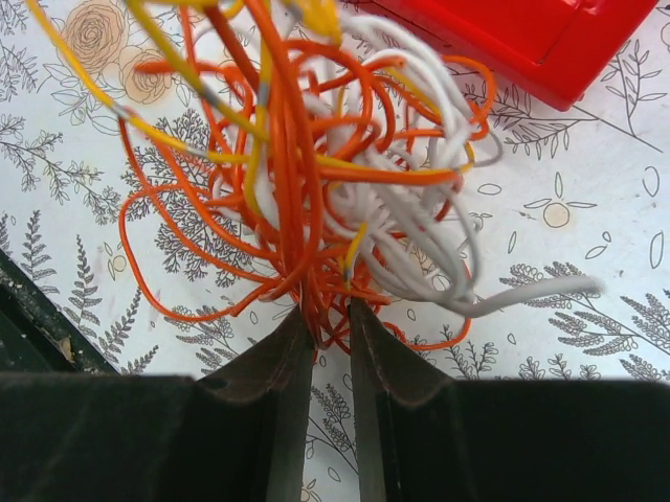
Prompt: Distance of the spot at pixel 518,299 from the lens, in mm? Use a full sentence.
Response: From where the picture was taken, the spot at pixel 518,299 is about 151mm away.

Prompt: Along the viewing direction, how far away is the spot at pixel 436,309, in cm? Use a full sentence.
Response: From where the picture was taken, the spot at pixel 436,309 is about 15.8cm away.

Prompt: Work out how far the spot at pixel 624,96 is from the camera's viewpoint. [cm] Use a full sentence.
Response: In this image, the depth of the spot at pixel 624,96 is roughly 14.9cm.

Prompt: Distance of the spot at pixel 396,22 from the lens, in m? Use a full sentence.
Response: The spot at pixel 396,22 sits 0.169m from the camera.

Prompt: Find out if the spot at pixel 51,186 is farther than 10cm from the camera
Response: Yes.

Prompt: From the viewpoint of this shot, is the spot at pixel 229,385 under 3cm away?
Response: No.

